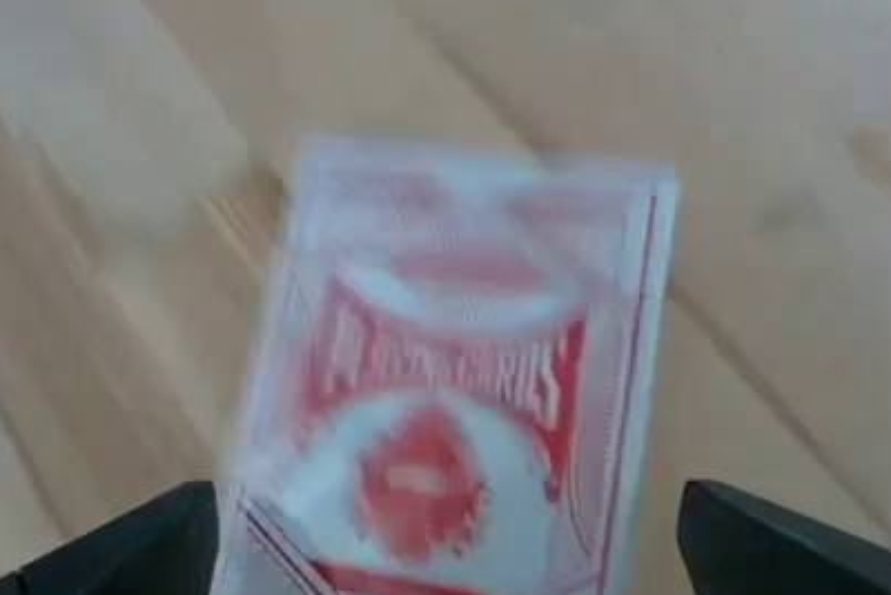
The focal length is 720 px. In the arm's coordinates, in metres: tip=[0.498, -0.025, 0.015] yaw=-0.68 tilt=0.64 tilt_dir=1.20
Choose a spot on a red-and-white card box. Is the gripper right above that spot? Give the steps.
Red-and-white card box: pixel (431, 449)
Going straight down, the gripper lands at: (467, 519)
Gap right in the image ≈ -0.006 m
Gap up in the image ≈ 0.011 m
Image right, in the arm's axes = (cos(yaw), sin(yaw)) = (cos(-0.68), sin(-0.68)) = (0.778, -0.629)
Image up, in the arm's axes = (-sin(yaw), cos(yaw)) = (0.629, 0.778)
Move = gap right * image right + gap up * image up = -0.006 * (0.778, -0.629) + 0.011 * (0.629, 0.778) = (0.002, 0.012) m
Goal = tip + move = (0.498, -0.025) + (0.002, 0.012) = (0.500, -0.013) m
Distance to move = sqrt(0.002^2 + 0.012^2) = 0.012 m
Lined up (within 0.02 m)? 0.012 < 0.02, so yes
